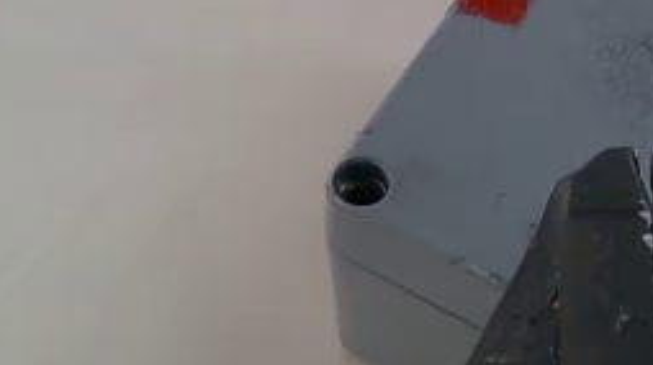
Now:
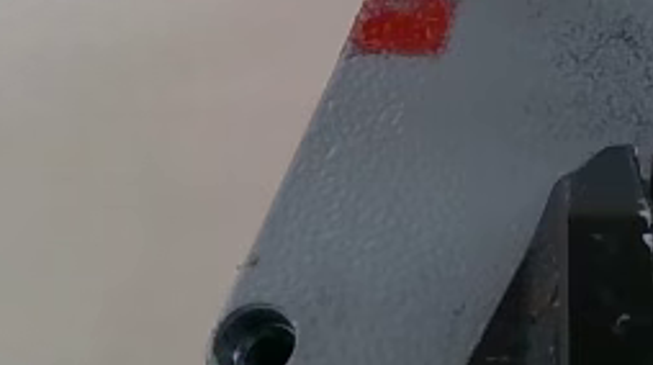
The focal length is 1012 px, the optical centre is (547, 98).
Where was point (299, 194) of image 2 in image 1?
[415, 73]
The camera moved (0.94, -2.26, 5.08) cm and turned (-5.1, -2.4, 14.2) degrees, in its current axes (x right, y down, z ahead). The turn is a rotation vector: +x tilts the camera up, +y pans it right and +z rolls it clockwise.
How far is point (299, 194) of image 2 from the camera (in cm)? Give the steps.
In image 1: (415, 73)
Lens distortion: small
Without the rotation = (415, 73) rotated by (5.1, 2.4, -14.2) degrees = (444, 12)
Parallax in y = 12 - 194 = -182 px
Pixels from centre = 12 - 98 = -86 px
Depth = (focal length * move down - pixels from centre * move ahead) / parallax = (1012 * (-2.26) - (-86) * 5.08) / (-182) = (-2287.12 - (-436.88)) / (-182) = -1850.24 / (-182) = 10.2 cm
